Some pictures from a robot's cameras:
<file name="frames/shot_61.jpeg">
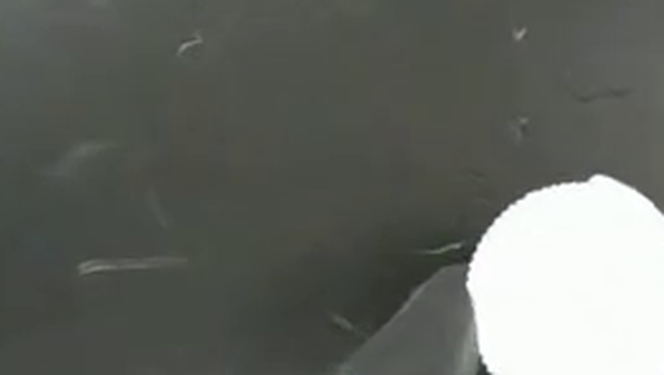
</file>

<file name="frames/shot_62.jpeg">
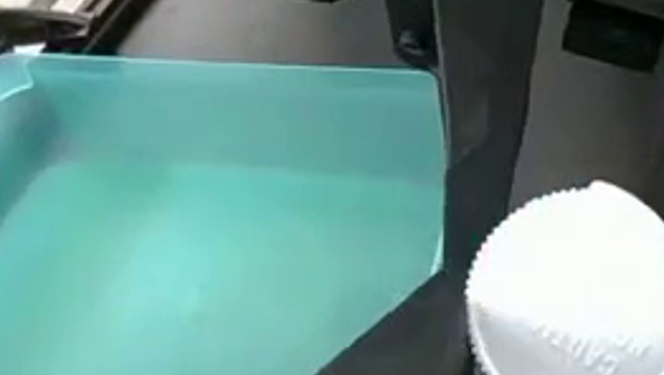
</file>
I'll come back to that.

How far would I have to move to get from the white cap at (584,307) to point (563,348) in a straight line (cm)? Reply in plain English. 0.5 cm or so.
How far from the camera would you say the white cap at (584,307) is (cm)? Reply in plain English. Looks like 8.8 cm.
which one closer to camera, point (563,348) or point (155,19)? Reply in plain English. That's point (563,348).
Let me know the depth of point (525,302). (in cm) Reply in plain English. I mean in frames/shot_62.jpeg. Roughly 9.0 cm from the viewpoint.
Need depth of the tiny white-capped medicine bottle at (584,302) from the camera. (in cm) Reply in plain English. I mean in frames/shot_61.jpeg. Depth: 9.4 cm.
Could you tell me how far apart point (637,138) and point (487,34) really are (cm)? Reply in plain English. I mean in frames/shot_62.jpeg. Roughly 31.4 cm in a straight line.
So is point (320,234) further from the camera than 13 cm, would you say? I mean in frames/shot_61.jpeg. Yes
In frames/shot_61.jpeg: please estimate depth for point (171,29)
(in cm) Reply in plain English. Looks like 17.8 cm.
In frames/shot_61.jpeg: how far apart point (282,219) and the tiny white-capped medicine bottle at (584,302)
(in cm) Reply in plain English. It comes to 8.7 cm.
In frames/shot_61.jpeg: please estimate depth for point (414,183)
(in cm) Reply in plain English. Point (414,183) sits about 16.5 cm away.
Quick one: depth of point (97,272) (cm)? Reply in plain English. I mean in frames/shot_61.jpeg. That's 18.0 cm.
